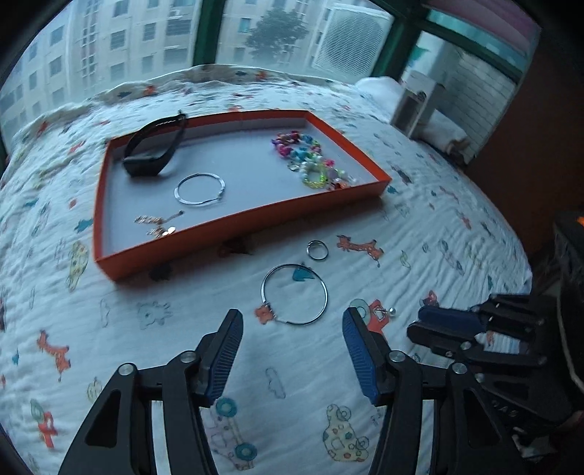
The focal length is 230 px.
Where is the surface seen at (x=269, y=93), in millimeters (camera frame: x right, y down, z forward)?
(-51, -350, 398)

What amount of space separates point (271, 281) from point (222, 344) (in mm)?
81

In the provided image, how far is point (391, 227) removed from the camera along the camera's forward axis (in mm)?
233

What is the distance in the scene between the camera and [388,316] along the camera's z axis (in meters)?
0.167

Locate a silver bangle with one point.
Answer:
(200, 190)

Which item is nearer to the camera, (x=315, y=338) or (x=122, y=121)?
(x=315, y=338)

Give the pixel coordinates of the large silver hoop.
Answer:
[294, 295]

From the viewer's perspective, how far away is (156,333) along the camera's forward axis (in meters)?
0.122

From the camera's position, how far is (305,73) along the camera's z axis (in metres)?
0.524

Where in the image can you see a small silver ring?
(317,250)

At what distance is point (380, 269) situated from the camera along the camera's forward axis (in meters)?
0.194

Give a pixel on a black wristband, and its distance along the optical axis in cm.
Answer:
[155, 147], 22.4 cm

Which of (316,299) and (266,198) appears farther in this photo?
(266,198)

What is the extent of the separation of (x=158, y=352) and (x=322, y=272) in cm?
13.6

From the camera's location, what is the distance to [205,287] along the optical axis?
0.149 metres

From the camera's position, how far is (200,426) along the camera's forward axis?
0.047m

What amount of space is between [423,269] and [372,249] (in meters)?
0.064

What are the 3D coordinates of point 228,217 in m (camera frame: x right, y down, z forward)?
(-0.044, -0.025, 0.150)

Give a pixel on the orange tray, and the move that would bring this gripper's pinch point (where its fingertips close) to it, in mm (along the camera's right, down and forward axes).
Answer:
(241, 222), offset (-38, -58, 33)

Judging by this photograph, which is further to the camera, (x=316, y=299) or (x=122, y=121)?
(x=122, y=121)

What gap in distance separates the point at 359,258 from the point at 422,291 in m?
0.074

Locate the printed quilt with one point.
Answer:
(108, 346)

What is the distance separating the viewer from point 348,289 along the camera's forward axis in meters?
0.175
